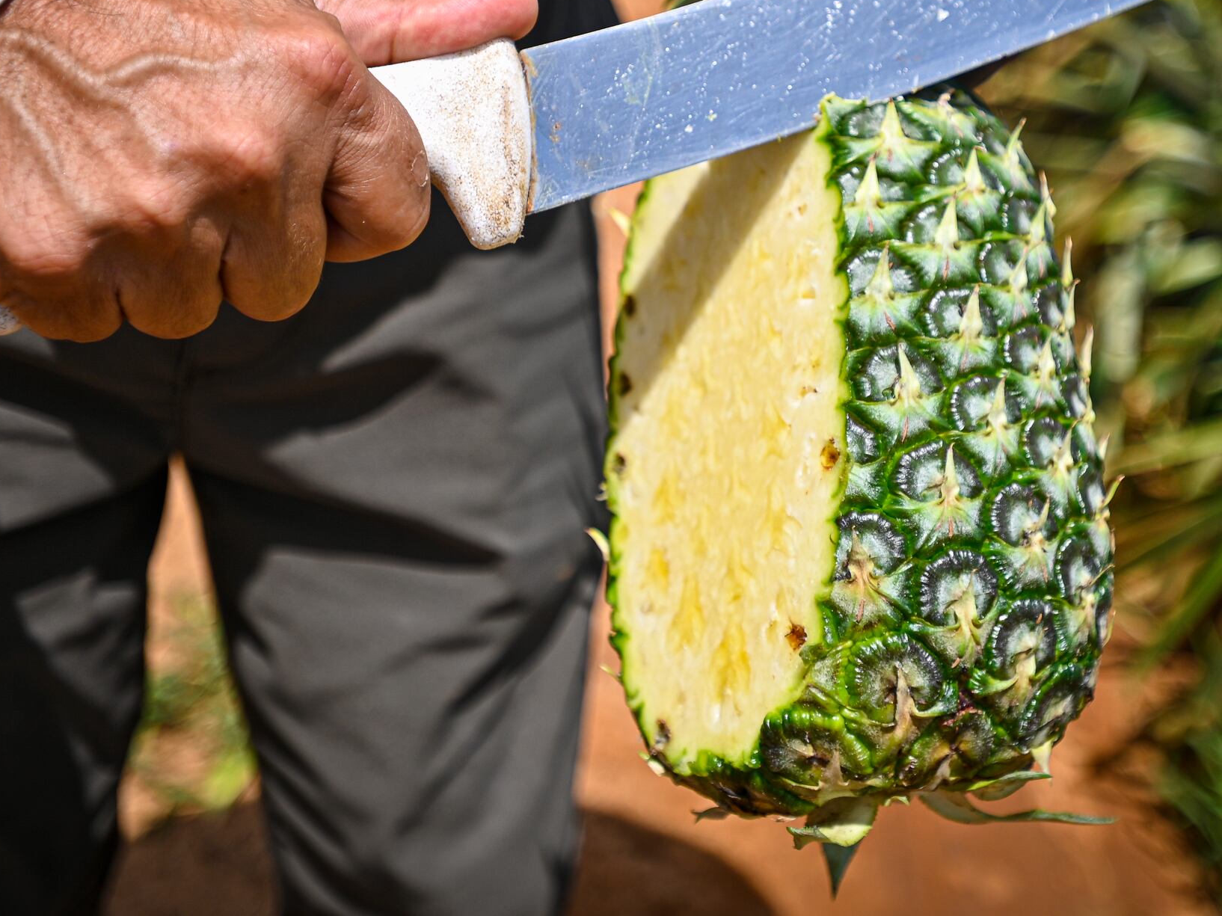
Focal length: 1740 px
Query: Give me the width of the halved pineapple, please.
(1) 4.8 inches
(2) 2.2 inches
(3) 1.0 inches
(4) 10.1 inches
Result: (1)
